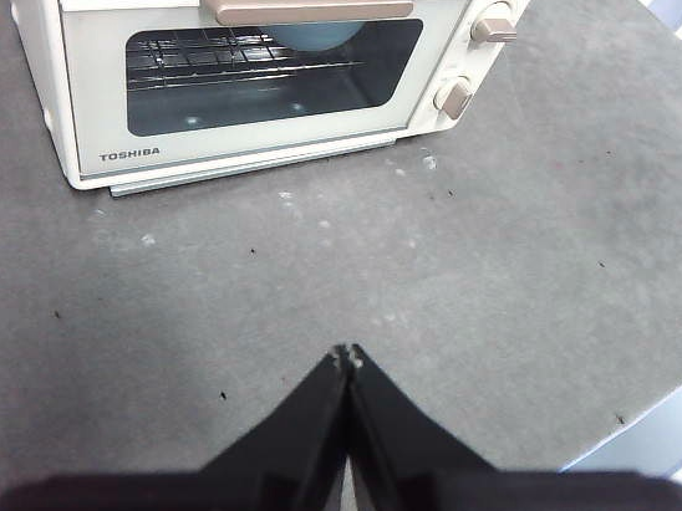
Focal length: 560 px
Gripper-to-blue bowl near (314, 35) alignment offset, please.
Go 24 mm to the left and 73 mm up.

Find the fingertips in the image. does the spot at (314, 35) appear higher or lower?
The spot at (314, 35) is higher in the image.

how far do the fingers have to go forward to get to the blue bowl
327 mm ahead.

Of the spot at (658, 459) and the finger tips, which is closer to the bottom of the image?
The spot at (658, 459) is nearer the bottom of the image than the finger tips.

